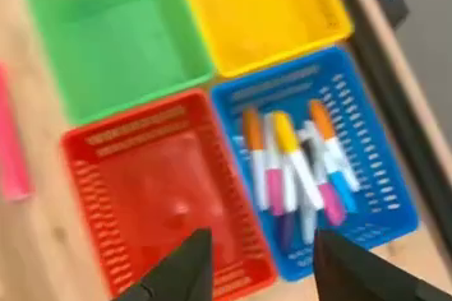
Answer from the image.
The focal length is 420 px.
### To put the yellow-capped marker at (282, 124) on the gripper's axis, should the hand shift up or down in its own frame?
Go down.

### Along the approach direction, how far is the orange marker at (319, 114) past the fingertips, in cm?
About 26.0cm along the axis.

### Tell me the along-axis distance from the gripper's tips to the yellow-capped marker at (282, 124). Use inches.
9.4in along the approach axis.

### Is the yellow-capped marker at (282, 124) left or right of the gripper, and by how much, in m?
Approximately 0.038m to the right.

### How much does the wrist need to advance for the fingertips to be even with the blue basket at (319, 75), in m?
0.263m from the fingertips.

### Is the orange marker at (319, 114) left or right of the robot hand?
Right for the orange marker at (319, 114).

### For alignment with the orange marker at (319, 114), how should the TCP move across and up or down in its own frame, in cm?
You'd move 7.3cm to the right and 2.4cm down.

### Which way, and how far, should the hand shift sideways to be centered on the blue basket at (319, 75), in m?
My estimate is 0.071m to the right.

